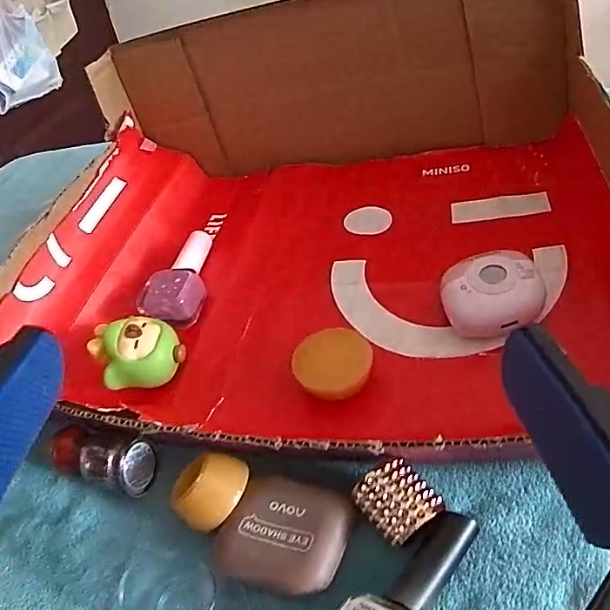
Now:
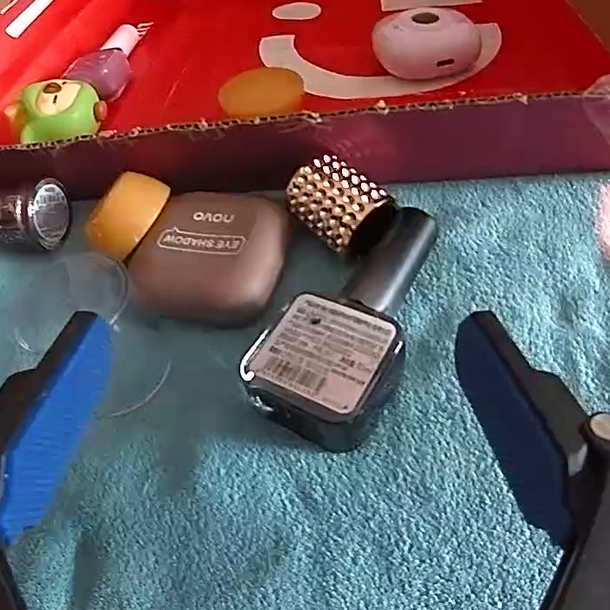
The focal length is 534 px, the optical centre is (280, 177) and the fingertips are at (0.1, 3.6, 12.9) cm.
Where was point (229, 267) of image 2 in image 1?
[299, 562]
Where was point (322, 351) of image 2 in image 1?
out of view
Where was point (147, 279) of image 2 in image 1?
[229, 557]
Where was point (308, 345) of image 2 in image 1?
out of view
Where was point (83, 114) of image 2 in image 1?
[164, 359]
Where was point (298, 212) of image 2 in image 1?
[361, 507]
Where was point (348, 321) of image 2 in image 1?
out of view
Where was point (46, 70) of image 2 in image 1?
[123, 280]
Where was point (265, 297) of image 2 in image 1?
[329, 579]
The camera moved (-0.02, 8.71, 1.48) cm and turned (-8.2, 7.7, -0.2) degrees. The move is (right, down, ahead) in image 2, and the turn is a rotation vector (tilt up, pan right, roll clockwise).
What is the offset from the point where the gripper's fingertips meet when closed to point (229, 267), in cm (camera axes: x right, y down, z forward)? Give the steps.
In image 1: (299, 562)
Lens distortion: too large to triangulate
Estimated depth ≈ 15.8 cm
Right of the camera = (x − centre x) × depth / focal length = (229 − 280) × 15.8 / 534 = -1.5 cm
Down from the camera = (y − centre y) × depth / focal length = (267 − 177) × 15.8 / 534 = 2.7 cm
From the fingertips = (right, down, depth) − fingertips = (-1.5, 2.7, 15.8) − (0.1, 3.6, 12.9) = (-1.6, -0.9, 2.9) cm
Between the fingers? no
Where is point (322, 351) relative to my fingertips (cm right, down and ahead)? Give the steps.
In image 1: out of view, so can't triangulate
Estimated depth ≈ 12.6 cm
Right of the camera ≈ 1.0 cm
Down from the camera ≈ 4.3 cm
From the fingertips = (right, down, depth) − fingertips = (1.0, 4.3, 12.6) − (0.1, 3.6, 12.9) = (0.9, 0.7, -0.3) cm
Between the fingers? yes
